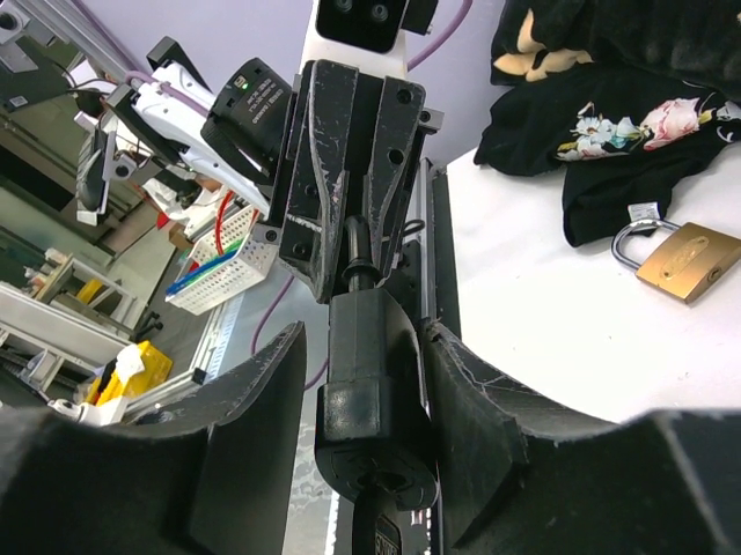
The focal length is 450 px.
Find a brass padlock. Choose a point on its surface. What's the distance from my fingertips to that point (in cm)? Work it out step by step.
Where the fingertips would meet: pixel (364, 330), depth: about 14.9 cm
Brass padlock: pixel (688, 263), depth: about 37.7 cm
Ahead = object depth - fingertip depth = 37.7 - 14.9 = 22.8 cm
Right of the fingertips: about 27.0 cm
Down from the fingertips: about -3.0 cm
Total distance = sqrt(ahead^2 + right^2 + down^2) = sqrt(22.8^2 + 27.0^2 + (-3.0)^2) = 35.5 cm
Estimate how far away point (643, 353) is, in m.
0.374
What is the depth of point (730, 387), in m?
0.322
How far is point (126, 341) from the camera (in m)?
3.571
